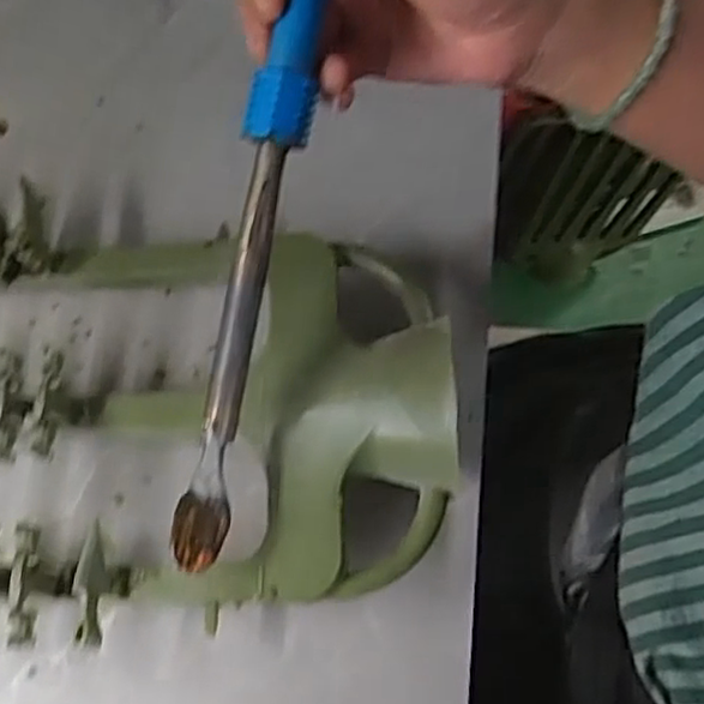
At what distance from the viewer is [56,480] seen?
40.1 centimetres

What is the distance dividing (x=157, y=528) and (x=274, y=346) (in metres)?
0.108

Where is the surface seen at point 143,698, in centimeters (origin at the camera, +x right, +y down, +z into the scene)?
(-9.7, 16.1, 36.4)

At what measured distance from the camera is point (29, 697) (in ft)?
1.180

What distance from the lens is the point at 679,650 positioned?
1.248 feet

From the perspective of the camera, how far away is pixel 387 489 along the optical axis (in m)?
0.379

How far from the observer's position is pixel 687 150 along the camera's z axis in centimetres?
41.8

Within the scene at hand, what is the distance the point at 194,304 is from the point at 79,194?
0.322 feet

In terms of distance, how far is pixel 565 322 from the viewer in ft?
4.468

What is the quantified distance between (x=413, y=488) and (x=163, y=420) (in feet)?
0.391

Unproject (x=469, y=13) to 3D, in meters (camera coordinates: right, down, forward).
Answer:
(0.041, -0.128, 0.343)

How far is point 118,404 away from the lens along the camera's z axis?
1.256 feet

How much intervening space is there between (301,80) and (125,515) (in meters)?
0.218

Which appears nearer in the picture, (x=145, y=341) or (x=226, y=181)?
(x=145, y=341)

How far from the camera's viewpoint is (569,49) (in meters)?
0.373

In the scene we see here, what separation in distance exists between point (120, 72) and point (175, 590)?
311 millimetres

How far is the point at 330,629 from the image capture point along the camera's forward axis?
1.281 feet

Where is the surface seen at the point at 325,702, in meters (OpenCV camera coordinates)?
(-0.013, 0.162, 0.376)

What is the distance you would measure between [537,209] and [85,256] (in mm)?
865
